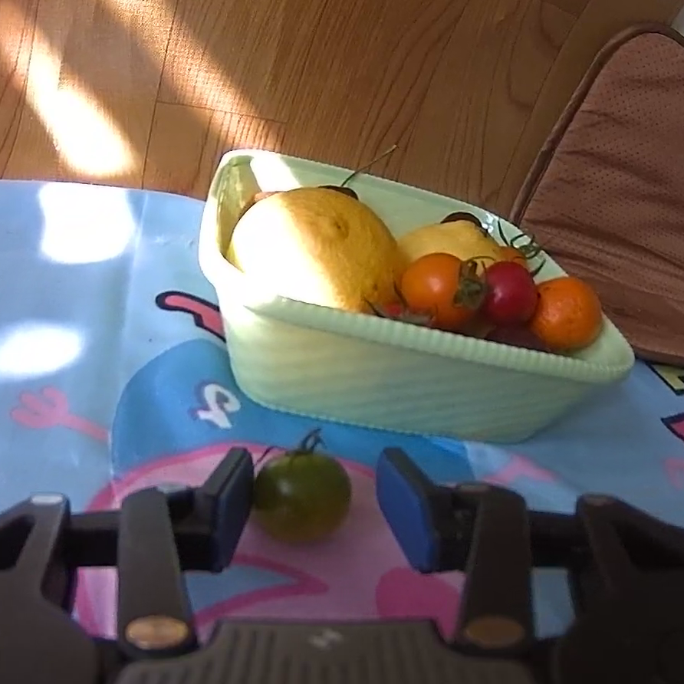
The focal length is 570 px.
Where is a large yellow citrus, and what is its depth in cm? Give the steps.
Pixel: (312, 259)
Endpoints: (237, 222), (403, 265)
Size in the image = sqrt((403 - 237)^2 + (265 - 222)^2) = 171 px
True size: about 6.4 cm
Distance from the camera = focal length * true size / size in the image = 570 * 6.4 / 171 = 21.3 cm
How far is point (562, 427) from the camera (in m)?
0.250
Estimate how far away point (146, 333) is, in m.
0.218
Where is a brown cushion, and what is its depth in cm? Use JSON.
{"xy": [672, 202], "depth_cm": 45.2}
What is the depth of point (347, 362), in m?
0.182
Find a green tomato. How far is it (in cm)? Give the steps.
Pixel: (303, 494)
Endpoints: (256, 520), (348, 474)
Size in the image = sqrt((348 - 256)^2 + (520 - 474)^2) = 103 px
True size: about 2.9 cm
Distance from the camera = focal length * true size / size in the image = 570 * 2.9 / 103 = 16.0 cm
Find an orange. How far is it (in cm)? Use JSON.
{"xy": [565, 313], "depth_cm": 21.8}
